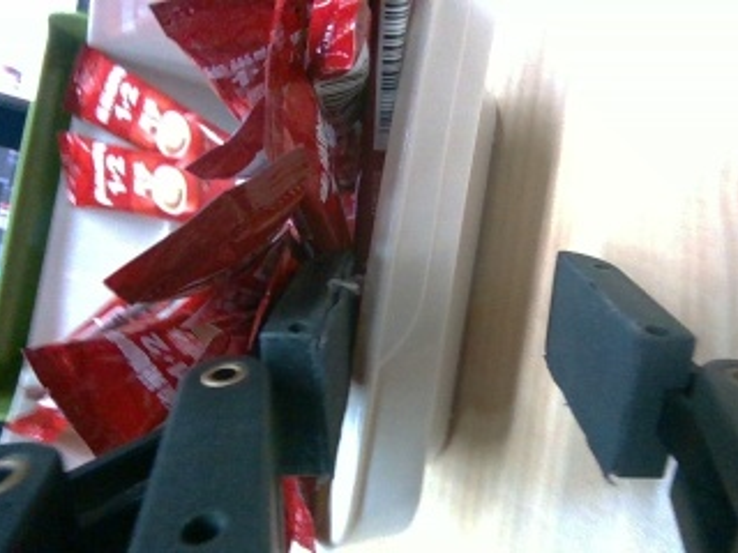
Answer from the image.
the white box wall at (427, 208) camera range (meters) ... 0.091
3D distance between pixel (123, 157) and the white box wall at (427, 208) (meters) ... 0.133
pixel (324, 385) camera distance (meters) ... 0.073
camera depth of pixel (639, 180) (meters) ... 0.111
pixel (127, 250)–pixel (663, 335) distance (meters) ... 0.195
pixel (127, 250) distance to camera (meters) ... 0.204
